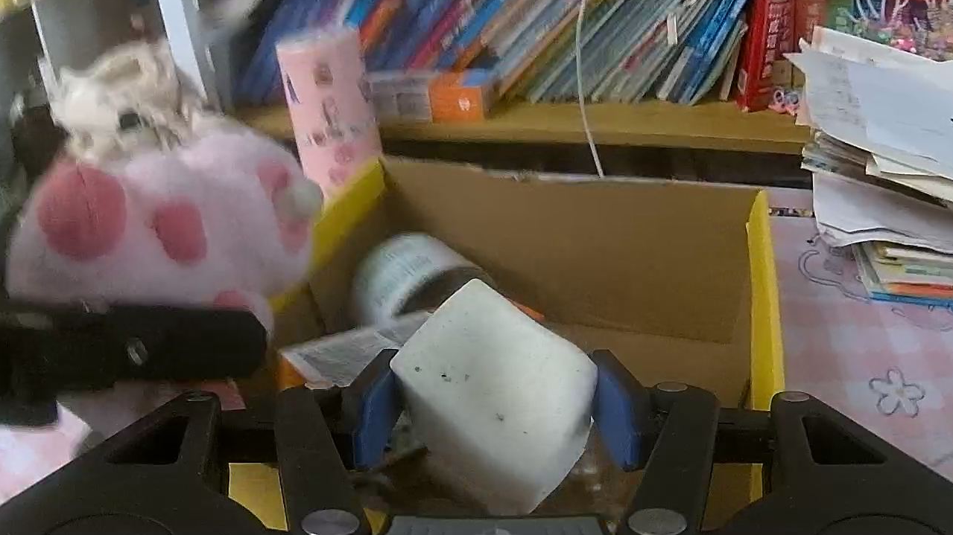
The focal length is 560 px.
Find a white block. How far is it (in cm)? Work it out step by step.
Position in the image: (497, 390)
Edge pixels: (439, 461), (554, 334)
Span in pixels = √((554 - 439)² + (461 - 334)²) = 171 px
Actual span ≈ 4.2 cm
Distance from the camera = focal length × actual span / span in pixels = 560 × 4.2 / 171 = 13.8 cm
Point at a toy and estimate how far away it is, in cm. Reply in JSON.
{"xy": [162, 226], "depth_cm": 11.5}
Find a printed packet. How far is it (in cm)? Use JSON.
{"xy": [340, 353], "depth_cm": 23.9}
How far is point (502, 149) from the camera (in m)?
0.599
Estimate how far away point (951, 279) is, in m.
0.319
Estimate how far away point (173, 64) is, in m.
0.581
